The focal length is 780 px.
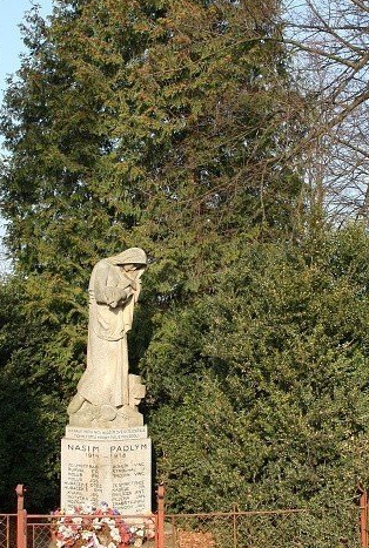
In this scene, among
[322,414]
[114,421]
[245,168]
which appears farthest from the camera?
[114,421]

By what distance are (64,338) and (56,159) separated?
11.2 feet

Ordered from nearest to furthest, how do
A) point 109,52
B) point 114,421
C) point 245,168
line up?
1. point 245,168
2. point 114,421
3. point 109,52

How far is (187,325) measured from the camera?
1297 centimetres

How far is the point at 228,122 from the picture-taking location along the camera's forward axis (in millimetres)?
11287

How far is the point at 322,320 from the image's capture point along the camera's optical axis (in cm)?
741

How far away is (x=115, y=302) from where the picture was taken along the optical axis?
1051 centimetres

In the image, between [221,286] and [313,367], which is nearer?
[313,367]

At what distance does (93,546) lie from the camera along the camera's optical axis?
9.46 m

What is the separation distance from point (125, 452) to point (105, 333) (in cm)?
162

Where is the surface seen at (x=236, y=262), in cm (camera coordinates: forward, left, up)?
(1169, -78, 18)

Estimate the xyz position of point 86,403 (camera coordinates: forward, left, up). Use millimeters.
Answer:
(10768, 1355, -1780)

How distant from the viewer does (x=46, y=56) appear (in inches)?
618

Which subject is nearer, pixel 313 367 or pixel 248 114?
pixel 313 367

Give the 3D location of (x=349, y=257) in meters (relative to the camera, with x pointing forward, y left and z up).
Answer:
(7.90, -1.65, 0.17)

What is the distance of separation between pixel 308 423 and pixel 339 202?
2.07m

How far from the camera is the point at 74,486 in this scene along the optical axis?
10306 millimetres

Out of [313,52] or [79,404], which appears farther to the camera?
[79,404]

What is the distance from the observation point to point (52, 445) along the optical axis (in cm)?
1284

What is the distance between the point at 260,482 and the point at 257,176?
144 inches

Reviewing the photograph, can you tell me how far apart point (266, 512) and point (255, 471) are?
1.85 feet

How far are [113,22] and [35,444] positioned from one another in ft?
25.8

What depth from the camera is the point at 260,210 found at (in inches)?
395
